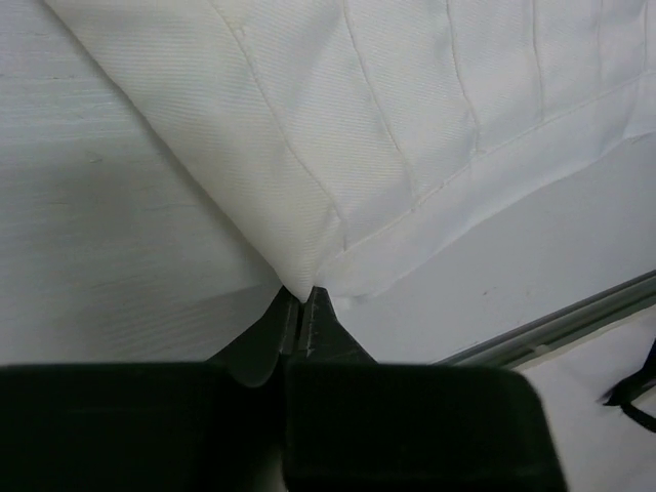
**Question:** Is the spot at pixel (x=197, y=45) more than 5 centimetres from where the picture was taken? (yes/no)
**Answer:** yes

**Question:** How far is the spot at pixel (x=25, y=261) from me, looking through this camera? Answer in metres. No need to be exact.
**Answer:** It's 0.11 metres away.

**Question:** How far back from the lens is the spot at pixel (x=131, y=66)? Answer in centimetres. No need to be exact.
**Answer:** It's roughly 10 centimetres from the lens.

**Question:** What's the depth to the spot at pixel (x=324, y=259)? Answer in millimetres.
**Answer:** The camera is 149 millimetres from the spot at pixel (x=324, y=259).

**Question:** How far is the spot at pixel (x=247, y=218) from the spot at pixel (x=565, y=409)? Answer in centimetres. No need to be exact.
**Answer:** The distance is about 32 centimetres.

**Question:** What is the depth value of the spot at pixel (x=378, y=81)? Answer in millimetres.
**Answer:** It's about 137 millimetres away.

